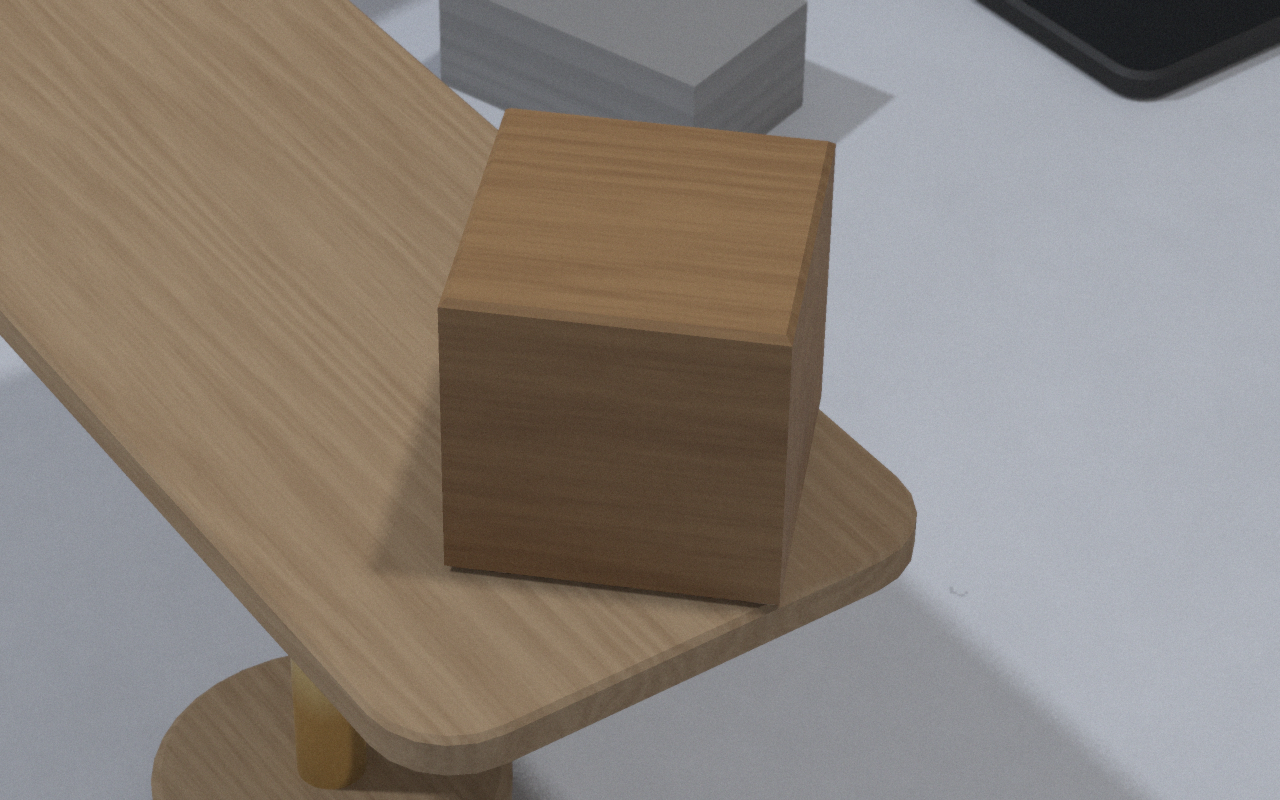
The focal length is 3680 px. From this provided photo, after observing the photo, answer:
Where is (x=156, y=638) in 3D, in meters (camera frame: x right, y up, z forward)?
(-0.097, -0.048, 0.738)

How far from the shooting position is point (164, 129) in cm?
65.4

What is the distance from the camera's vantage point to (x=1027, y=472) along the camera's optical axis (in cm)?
78.2

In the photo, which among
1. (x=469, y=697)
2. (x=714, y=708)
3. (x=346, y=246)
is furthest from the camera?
(x=714, y=708)

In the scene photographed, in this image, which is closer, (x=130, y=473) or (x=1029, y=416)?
(x=130, y=473)

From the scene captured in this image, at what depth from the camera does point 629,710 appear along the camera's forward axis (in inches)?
28.47

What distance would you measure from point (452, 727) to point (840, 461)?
8.5cm

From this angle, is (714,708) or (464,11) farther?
(464,11)

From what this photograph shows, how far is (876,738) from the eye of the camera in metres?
0.718

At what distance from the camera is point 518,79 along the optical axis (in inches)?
34.53

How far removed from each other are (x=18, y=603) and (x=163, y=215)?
0.460ft

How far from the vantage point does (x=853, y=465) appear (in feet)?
1.914

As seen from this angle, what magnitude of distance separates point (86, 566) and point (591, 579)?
22.3cm

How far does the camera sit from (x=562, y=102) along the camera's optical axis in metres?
0.872

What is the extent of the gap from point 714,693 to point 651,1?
20.9 cm

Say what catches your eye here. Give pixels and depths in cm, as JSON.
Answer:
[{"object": "block", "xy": [631, 58], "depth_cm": 85.1}]

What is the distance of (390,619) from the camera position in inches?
21.79

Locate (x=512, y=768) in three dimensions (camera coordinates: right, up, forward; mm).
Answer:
(-24, -70, 702)
